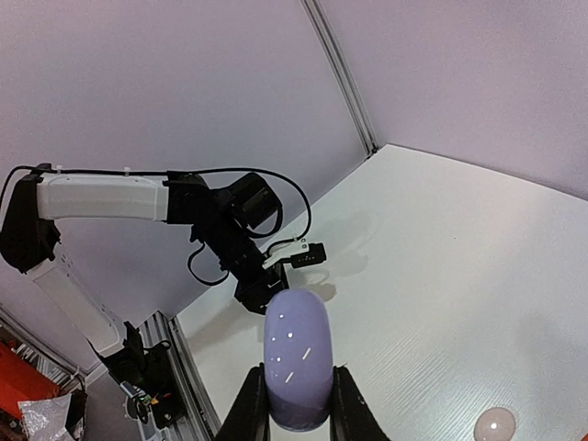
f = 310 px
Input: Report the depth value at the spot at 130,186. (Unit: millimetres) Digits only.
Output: 356
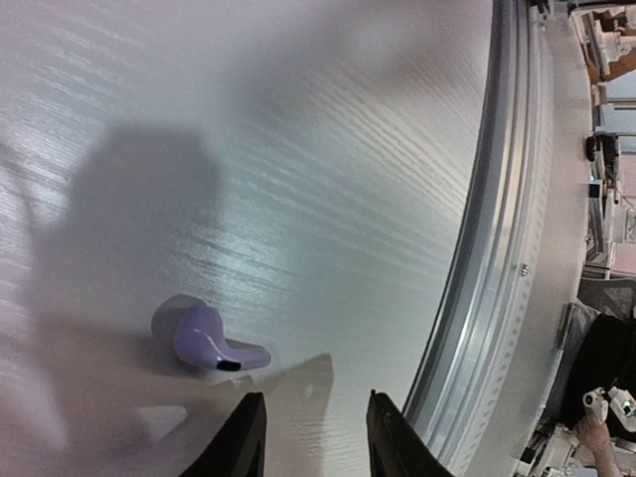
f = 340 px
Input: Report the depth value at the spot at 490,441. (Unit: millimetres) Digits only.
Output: 283
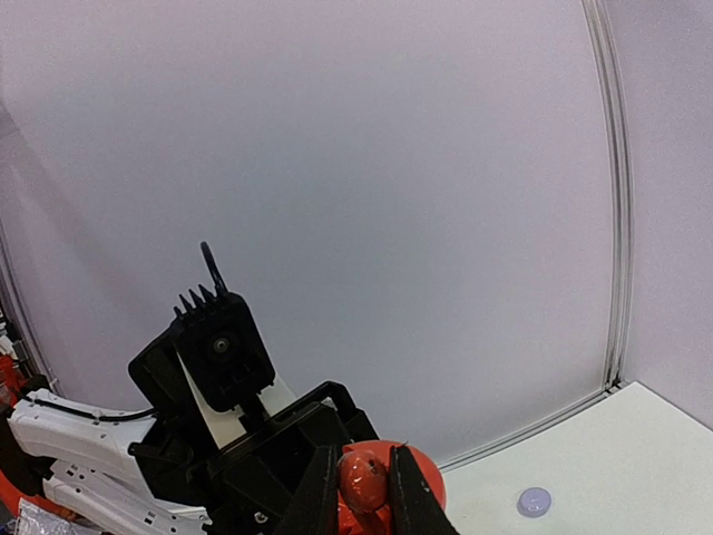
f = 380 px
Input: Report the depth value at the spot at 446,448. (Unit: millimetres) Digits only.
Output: 625
